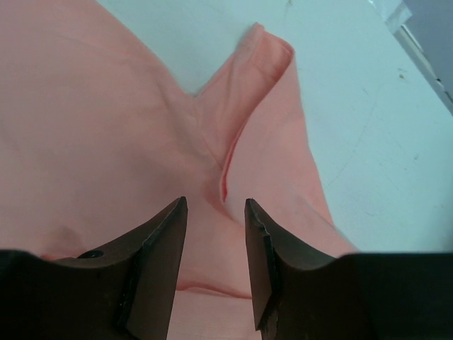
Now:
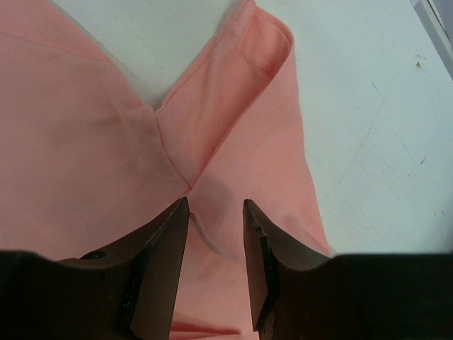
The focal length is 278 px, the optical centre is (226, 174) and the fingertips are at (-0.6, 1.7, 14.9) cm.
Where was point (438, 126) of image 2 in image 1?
[426, 127]
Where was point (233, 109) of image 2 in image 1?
[249, 104]
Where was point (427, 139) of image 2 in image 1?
[418, 138]
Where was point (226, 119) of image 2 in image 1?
[244, 112]
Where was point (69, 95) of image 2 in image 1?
[133, 89]
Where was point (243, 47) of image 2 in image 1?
[255, 59]
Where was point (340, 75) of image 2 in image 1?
[335, 82]
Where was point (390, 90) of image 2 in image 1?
[379, 95]
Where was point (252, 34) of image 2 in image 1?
[262, 50]
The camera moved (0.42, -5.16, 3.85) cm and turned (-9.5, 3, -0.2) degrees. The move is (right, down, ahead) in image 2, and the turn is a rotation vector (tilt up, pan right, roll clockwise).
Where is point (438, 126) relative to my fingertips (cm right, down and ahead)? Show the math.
Same point in image 1: (426, 127)
Lens distortion: small
Corrected for the turn = (426, 127) rotated by (9.5, -3, 0.2) degrees = (413, 81)
Disparity in y = 81 − 126 = -45 px
Pixels from centre = 81 − 174 = -93 px
Depth = (focal length × move down − pixels from centre × move ahead) ÷ disparity = (278 × (-5.16) − (-93) × 3.85) ÷ (-45) = (-1434.48 − (-358.05)) ÷ (-45) = -1076.43 ÷ (-45) = 23.9 cm
Right of the camera ≈ 18.5 cm
Down from the camera ≈ -4.2 cm
Offset = (right, down, depth) − fingertips = (18.5, -4.2, 23.9) − (-0.6, 1.7, 14.9) = (19.1, -5.9, 9.0) cm
Would the fingertips close on that exact spot? no
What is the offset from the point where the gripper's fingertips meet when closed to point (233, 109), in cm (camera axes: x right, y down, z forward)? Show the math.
Same point in image 1: (249, 104)
Lens distortion: small
Corrected for the turn = (249, 104) rotated by (9.5, -3, 0.2) degrees = (236, 53)
Disparity in y = 53 − 109 = -56 px
Pixels from centre = 53 − 174 = -121 px
Depth = (focal length × move down − pixels from centre × move ahead) ÷ disparity = (278 × (-5.16) − (-121) × 3.85) ÷ (-56) = (-1434.48 − (-465.85)) ÷ (-56) = -968.63 ÷ (-56) = 17.3 cm
Right of the camera = (x − centre x) × depth ÷ focal length = (233 − 226) × 17.3 ÷ 278 = 0.4 cm
Down from the camera = (y − centre y) × depth ÷ focal length = (109 − 174) × 17.3 ÷ 278 = -4.0 cm
Offset = (right, down, depth) − fingertips = (0.4, -4.0, 17.3) − (-0.6, 1.7, 14.9) = (1.0, -5.7, 2.4) cm
Would the fingertips close on that exact spot? no
